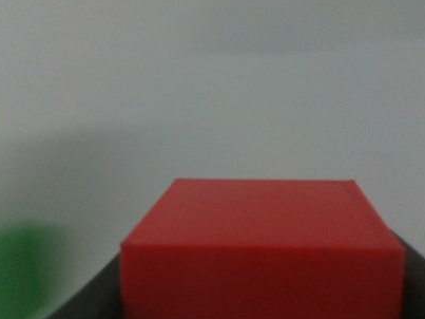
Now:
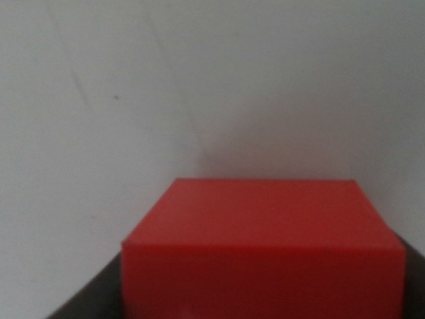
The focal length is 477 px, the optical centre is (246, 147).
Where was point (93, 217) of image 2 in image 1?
hidden
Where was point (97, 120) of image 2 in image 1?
hidden
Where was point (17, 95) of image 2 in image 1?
hidden
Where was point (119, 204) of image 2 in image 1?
hidden
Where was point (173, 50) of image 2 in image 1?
out of view
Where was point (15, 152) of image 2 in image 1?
hidden
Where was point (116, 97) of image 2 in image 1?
hidden
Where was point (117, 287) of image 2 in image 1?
on the gripper
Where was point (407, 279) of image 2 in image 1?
on the gripper
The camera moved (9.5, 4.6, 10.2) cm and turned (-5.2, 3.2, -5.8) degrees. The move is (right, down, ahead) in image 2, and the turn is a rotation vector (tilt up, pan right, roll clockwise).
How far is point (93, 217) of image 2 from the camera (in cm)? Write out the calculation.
Same point in image 1: hidden, so can't triangulate
Depth ≈ 14.6 cm
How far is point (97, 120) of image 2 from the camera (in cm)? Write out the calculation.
Same point in image 1: hidden, so can't triangulate
Depth ≈ 14.0 cm
